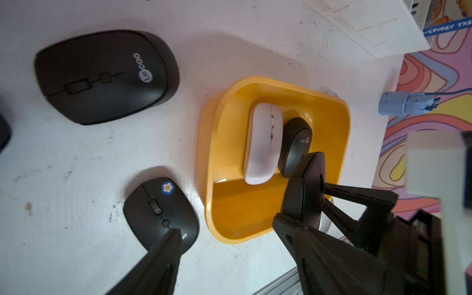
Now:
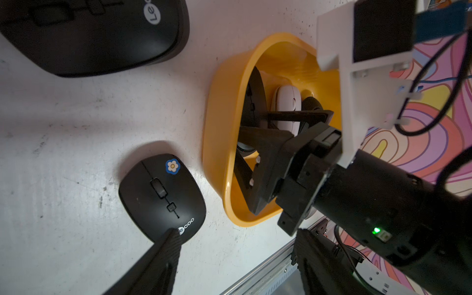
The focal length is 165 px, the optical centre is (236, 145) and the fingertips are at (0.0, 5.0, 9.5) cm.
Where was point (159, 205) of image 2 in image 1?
[156, 221]
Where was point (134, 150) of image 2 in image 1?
[137, 175]
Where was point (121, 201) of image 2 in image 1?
[125, 217]
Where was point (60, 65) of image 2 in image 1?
[83, 118]
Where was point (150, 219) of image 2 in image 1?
[148, 233]
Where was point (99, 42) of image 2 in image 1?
[108, 100]
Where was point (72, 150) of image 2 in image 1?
[90, 176]
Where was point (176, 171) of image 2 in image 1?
[170, 192]
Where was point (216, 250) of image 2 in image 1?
[216, 267]
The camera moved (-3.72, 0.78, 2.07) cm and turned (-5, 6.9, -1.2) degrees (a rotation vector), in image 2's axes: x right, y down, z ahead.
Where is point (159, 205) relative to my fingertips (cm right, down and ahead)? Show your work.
Match in image 1: (156, 221)
Lens distortion: small
Corrected for the turn = (156, 221) rotated by (5, -6.9, 1.2) degrees = (132, 207)
Parallax in x = 132 - 159 = -27 px
Pixels from centre = 132 - 236 = -104 px
Depth = (focal length * move right - pixels from centre * move ahead) / parallax = (165 * (-3.72) - (-104) * 2.07) / (-27) = (-613.8 - (-215.28)) / (-27) = -398.52 / (-27) = 14.8 cm
Right of the camera ~ -6.9 cm
Down from the camera ~ 5.0 cm
Offset = (right, down, depth) - fingertips = (-6.9, 5.0, 14.8) - (0.0, 5.0, 9.5) = (-6.9, 0.0, 5.3) cm
Between the fingers? no
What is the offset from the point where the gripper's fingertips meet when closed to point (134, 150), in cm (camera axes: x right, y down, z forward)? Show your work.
Match in image 1: (137, 175)
Lens distortion: small
Corrected for the turn = (137, 175) rotated by (5, -6.9, 1.2) degrees = (109, 160)
Parallax in x = 109 - 134 = -25 px
Pixels from centre = 109 - 236 = -127 px
Depth = (focal length * move right - pixels from centre * move ahead) / parallax = (165 * (-3.72) - (-127) * 2.07) / (-25) = (-613.8 - (-262.89)) / (-25) = -350.91 / (-25) = 14.0 cm
Right of the camera = (x - centre x) * depth / focal length = (134 - 236) * 14.0 / 165 = -8.7 cm
Down from the camera = (y - centre y) * depth / focal length = (150 - 145) * 14.0 / 165 = 0.4 cm
Offset = (right, down, depth) - fingertips = (-8.7, 0.4, 14.0) - (0.0, 5.0, 9.5) = (-8.7, -4.6, 4.5) cm
Between the fingers? no
